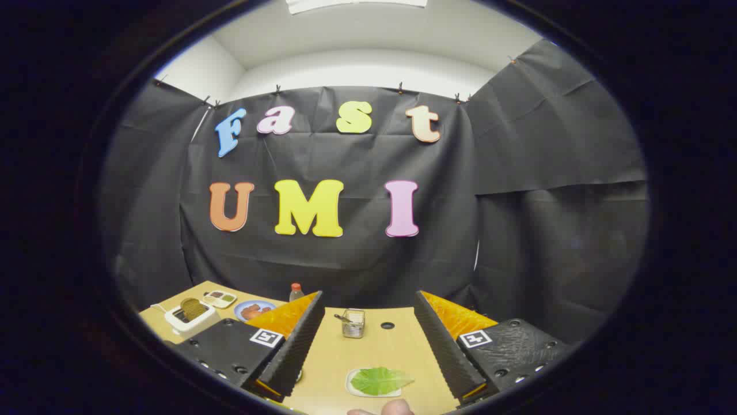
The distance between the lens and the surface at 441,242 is 899 millimetres.
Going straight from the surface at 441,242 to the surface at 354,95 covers 1078 millimetres.
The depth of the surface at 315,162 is 890 millimetres.
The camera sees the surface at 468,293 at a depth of 842 millimetres.
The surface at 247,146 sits 852 millimetres from the camera.
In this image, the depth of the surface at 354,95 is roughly 896 millimetres.
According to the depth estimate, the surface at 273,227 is 867 millimetres from the camera.
